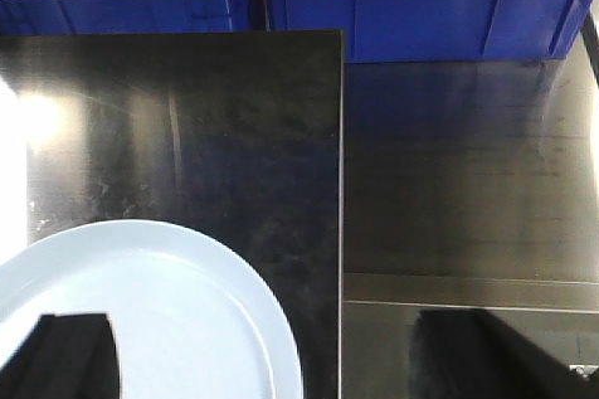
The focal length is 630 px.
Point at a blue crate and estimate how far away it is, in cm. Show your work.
Position in the image: (475, 20)
Edge pixels: (269, 25), (584, 18)
Apparent size = sqrt((584 - 269)**2 + (25 - 18)**2) = 315 px
Actual size ~ 45.0 cm
Distance from the camera = focal length * actual size / apparent size = 630 * 45.0 / 315 = 90.0 cm
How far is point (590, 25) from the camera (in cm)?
99.1
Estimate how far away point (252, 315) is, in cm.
30.6
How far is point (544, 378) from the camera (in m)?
0.086
